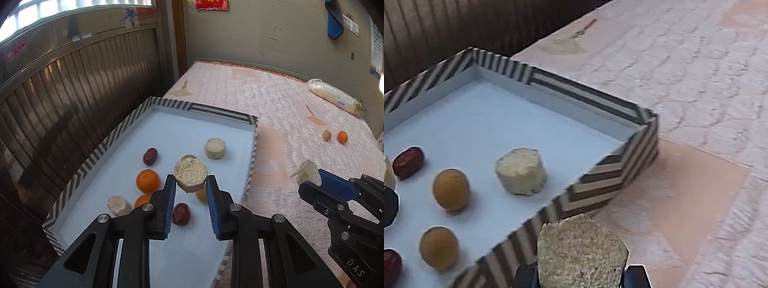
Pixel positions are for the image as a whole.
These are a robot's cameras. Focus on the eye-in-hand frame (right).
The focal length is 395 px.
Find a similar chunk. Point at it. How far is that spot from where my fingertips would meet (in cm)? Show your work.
Where the fingertips would meet: pixel (575, 286), depth ≈ 12.9 cm
Similar chunk: pixel (581, 269), depth ≈ 11.8 cm
Forward = object depth - fingertip depth = 11.8 - 12.9 = -1.1 cm
Right of the fingertips ≈ 0.2 cm
Down from the fingertips ≈ -0.9 cm
Total distance = sqrt(forward^2 + right^2 + down^2) = sqrt((-1.1)^2 + 0.2^2 + (-0.9)^2) = 1.4 cm
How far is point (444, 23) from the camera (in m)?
0.50
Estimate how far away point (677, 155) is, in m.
0.27
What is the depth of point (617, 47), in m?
0.41
